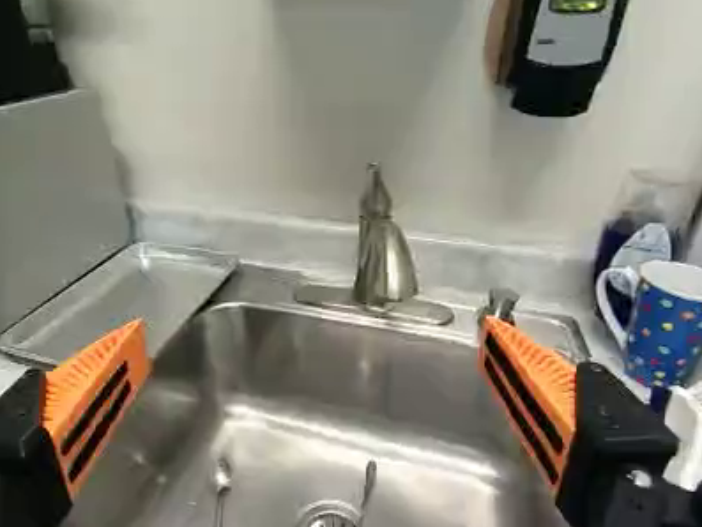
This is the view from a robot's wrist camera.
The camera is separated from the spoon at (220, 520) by 61.0 cm.
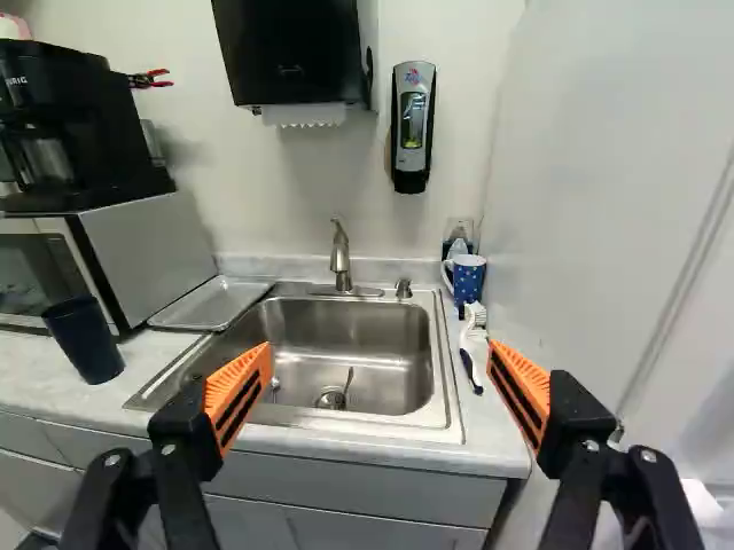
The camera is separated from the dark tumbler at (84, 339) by 52.0 cm.
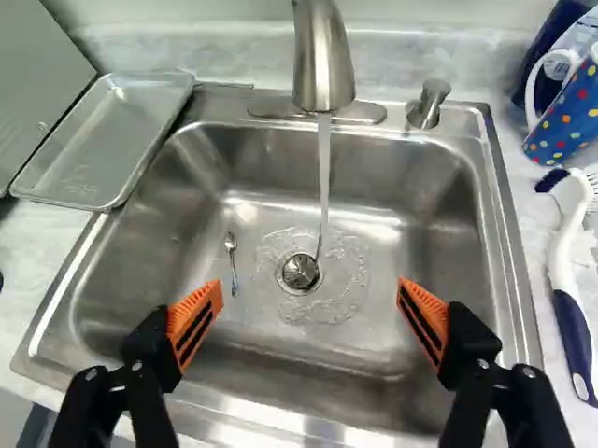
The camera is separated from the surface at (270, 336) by 46.7 cm.
